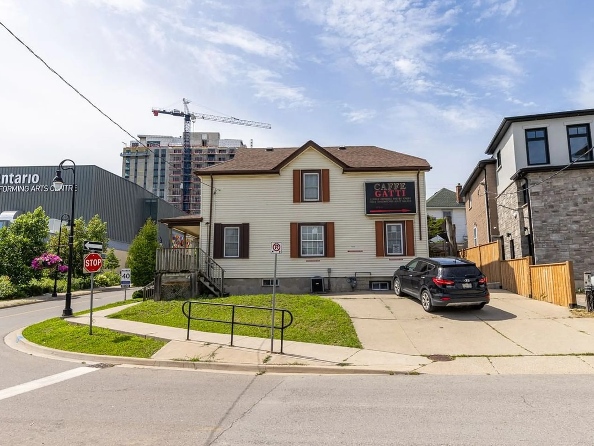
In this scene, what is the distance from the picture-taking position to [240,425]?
16.6ft

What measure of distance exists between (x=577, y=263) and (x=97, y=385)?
2028 cm

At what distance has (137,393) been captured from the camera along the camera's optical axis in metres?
6.58

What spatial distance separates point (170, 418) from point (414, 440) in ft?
10.2

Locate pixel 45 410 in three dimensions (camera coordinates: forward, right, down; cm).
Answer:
(564, -361, 269)

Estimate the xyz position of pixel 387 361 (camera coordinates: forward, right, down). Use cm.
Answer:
(872, 194, 298)

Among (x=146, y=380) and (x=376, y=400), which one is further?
(x=146, y=380)

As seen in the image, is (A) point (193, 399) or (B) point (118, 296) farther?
(B) point (118, 296)

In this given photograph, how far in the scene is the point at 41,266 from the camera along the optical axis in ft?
97.7

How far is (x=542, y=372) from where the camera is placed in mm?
7713

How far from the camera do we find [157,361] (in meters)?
8.82

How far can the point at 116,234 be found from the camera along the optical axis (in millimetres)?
65733

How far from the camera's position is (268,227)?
20586mm

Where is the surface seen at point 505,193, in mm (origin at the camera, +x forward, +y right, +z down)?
(23997, 12101, -1714)

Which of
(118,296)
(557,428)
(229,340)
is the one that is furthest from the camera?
(118,296)

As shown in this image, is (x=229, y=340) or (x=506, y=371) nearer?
(x=506, y=371)

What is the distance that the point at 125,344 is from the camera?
10.1 metres

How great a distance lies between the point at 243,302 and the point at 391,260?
27.4 feet

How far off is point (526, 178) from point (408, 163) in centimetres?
563

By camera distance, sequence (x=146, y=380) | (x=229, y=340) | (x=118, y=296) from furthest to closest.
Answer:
(x=118, y=296), (x=229, y=340), (x=146, y=380)

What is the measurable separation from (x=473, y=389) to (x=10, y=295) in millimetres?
30988

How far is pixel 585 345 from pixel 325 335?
6144mm

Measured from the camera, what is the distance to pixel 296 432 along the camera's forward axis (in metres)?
4.80
